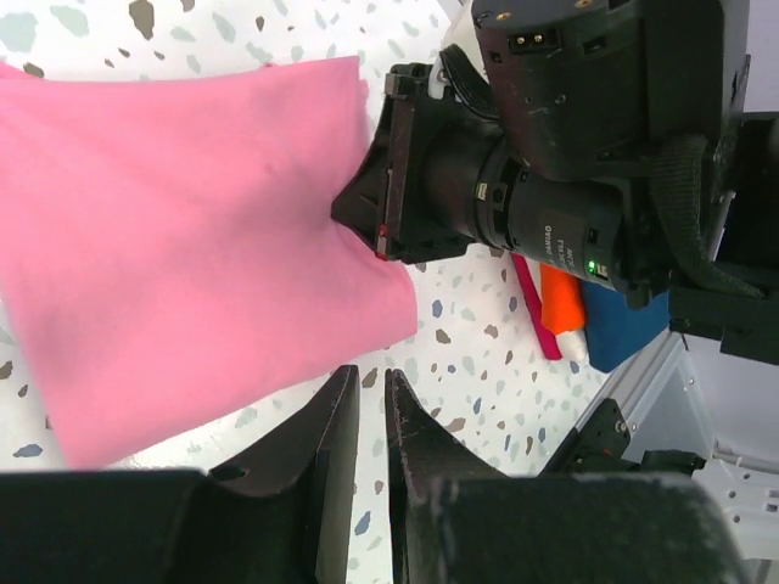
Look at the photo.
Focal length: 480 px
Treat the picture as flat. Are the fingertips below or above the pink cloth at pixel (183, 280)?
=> below
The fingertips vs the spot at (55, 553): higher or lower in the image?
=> higher
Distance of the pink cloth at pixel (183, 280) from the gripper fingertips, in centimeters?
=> about 19.4 centimeters
